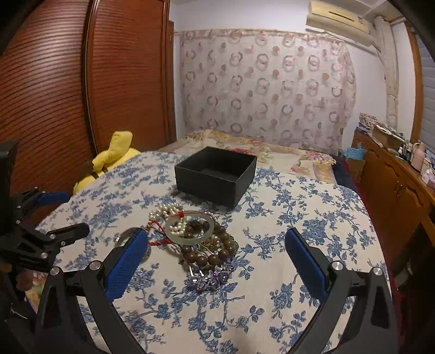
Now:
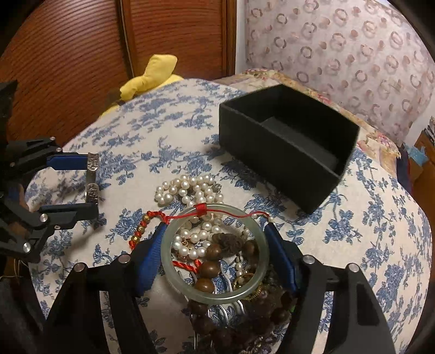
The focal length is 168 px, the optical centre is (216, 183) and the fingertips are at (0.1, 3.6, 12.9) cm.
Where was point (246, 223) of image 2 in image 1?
[202, 215]
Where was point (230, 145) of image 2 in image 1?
[183, 187]
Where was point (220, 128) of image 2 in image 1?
[176, 180]
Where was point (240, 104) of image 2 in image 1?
[185, 165]
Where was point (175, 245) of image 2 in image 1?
[168, 231]
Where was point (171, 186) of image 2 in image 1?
[157, 211]
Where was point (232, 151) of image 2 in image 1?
[185, 191]
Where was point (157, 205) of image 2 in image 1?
[151, 221]
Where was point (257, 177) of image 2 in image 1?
[201, 200]
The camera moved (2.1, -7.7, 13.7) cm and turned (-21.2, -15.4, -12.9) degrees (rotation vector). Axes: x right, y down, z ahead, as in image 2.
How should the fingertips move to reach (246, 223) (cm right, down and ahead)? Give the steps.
Same point in image 1: (202, 215)
Lens distortion: small
Corrected for the turn = (202, 215) rotated by (21.2, 15.4, 12.9) degrees = (248, 154)
Parallax in y = 154 − 223 = -69 px
Pixels from centre = 154 − 183 = -29 px
Depth = (focal length × move down − pixels from centre × move ahead) / parallax = (168 × (-7.7) − (-29) × 13.7) / (-69) = (-1293.6 − (-397.3)) / (-69) = -896.3 / (-69) = 13.0 cm
Right of the camera ≈ 2.4 cm
Down from the camera ≈ 3.2 cm
From the fingertips = (right, down, depth) − fingertips = (2.4, 3.2, 13.0) − (0.1, 3.6, 12.9) = (2.3, -0.4, 0.1) cm
Between the fingers? maybe
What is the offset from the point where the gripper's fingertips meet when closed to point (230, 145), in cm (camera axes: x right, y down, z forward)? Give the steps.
Same point in image 1: (183, 187)
Lens distortion: small
Corrected for the turn = (183, 187) rotated by (21.2, 15.4, 12.9) degrees = (235, 120)
Parallax in y = 120 − 145 = -25 px
Pixels from centre = 120 − 183 = -63 px
Depth = (focal length × move down − pixels from centre × move ahead) / parallax = (168 × (-7.7) − (-63) × 13.7) / (-25) = (-1293.6 − (-863.1)) / (-25) = -430.5 / (-25) = 17.2 cm
Right of the camera = (x − centre x) × depth / focal length = (230 − 216) × 17.2 / 168 = 1.4 cm
Down from the camera = (y − centre y) × depth / focal length = (145 − 183) × 17.2 / 168 = -3.9 cm
From the fingertips = (right, down, depth) − fingertips = (1.4, -3.9, 17.2) − (0.1, 3.6, 12.9) = (1.3, -7.5, 4.3) cm
Between the fingers? no
